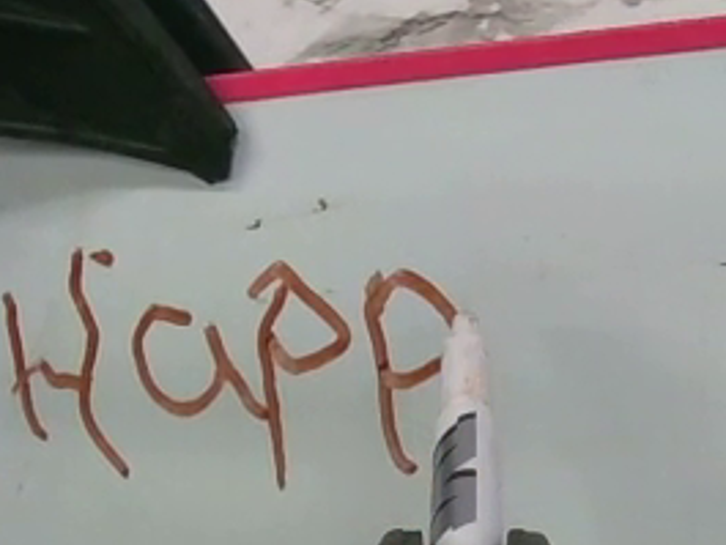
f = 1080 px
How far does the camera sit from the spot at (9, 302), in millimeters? 265 millimeters
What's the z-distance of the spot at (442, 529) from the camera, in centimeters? 14.1 centimeters
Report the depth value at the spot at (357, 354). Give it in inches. 9.4 inches
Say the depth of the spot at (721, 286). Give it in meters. 0.212 meters
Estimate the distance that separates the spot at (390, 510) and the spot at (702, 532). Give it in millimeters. 71 millimeters
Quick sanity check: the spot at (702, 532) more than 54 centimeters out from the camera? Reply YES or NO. NO
